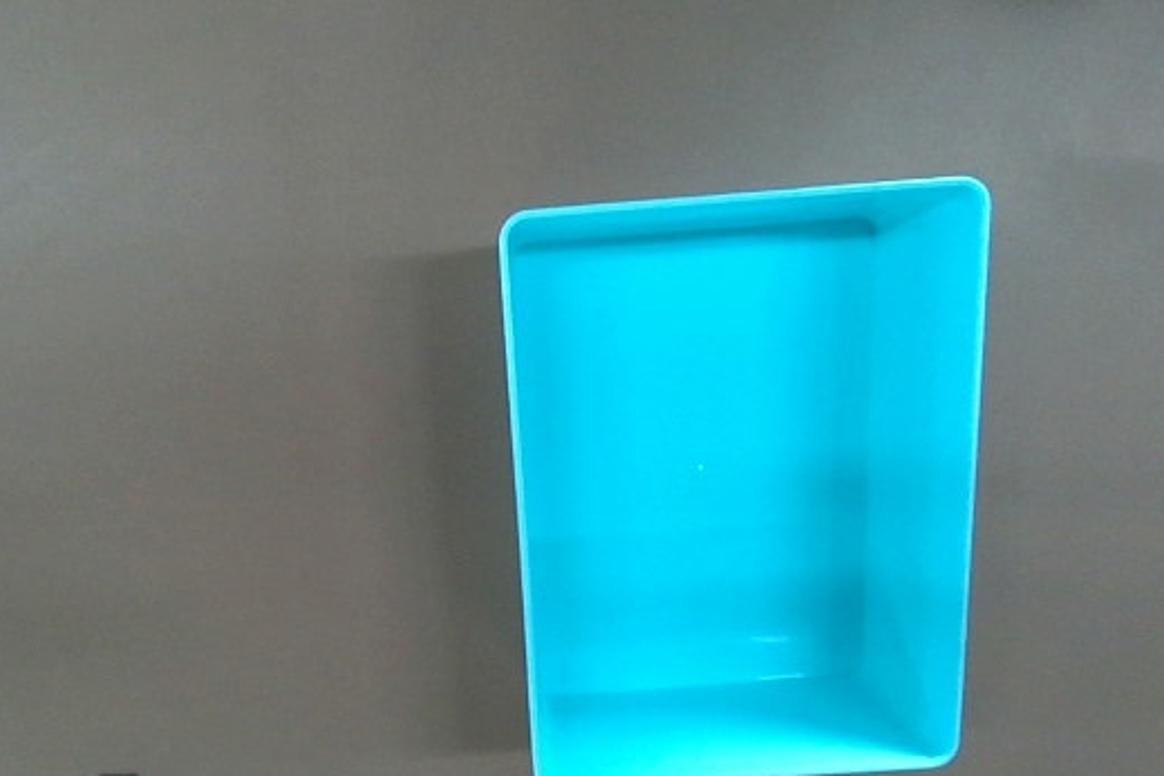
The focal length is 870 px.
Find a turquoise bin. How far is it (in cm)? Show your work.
Pixel: (742, 372)
Edge pixels: (518, 501), (974, 471)
Apparent span = √((974 - 518)² + (501 - 471)²) = 457 px
Real span ≈ 25.8 cm
Distance = focal length · real span / apparent span = 870 · 25.8 / 457 = 49.1 cm
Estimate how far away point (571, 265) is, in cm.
52.7
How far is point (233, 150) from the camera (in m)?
0.51
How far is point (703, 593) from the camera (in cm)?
57.4
